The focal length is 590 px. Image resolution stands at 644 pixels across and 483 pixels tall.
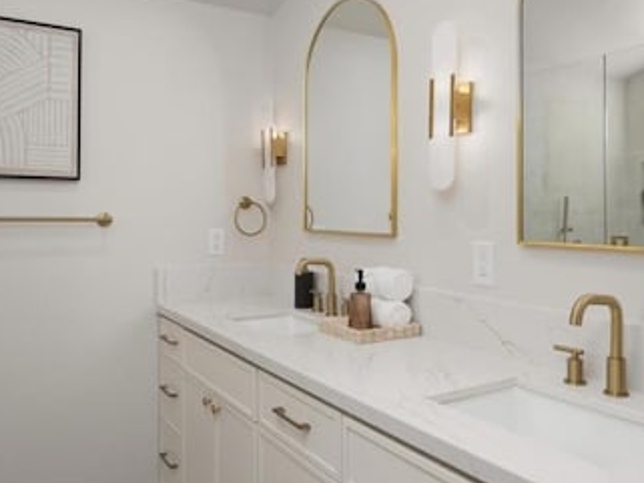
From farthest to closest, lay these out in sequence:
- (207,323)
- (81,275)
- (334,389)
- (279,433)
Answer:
(81,275)
(207,323)
(279,433)
(334,389)

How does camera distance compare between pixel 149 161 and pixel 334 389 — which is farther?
pixel 149 161

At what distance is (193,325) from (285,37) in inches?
55.8

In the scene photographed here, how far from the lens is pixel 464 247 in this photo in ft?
5.88

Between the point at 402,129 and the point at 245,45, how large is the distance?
1.15 m

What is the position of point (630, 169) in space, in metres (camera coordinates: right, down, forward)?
(0.72, -0.17, 1.35)

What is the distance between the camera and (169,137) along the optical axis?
8.58 ft

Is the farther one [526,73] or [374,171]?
[374,171]

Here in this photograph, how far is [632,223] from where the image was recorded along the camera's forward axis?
135 cm

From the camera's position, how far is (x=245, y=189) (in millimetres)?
2829

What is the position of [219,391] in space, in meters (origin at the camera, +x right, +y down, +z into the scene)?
(-0.33, 0.49, 1.94)

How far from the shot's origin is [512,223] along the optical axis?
64.5 inches

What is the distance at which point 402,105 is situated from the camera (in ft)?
6.71

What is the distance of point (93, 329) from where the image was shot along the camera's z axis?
2.48 meters

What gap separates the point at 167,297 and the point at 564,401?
5.81 feet

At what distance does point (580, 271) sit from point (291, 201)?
4.83ft

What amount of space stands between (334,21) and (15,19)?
1248 mm

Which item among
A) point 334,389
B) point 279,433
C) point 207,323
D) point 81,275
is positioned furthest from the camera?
point 81,275

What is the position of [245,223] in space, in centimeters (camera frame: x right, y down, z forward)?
(-37, -9, 283)

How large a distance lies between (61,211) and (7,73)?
0.57 m

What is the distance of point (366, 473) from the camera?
1.25 m

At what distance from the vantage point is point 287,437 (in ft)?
5.04

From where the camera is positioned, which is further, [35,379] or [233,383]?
[35,379]
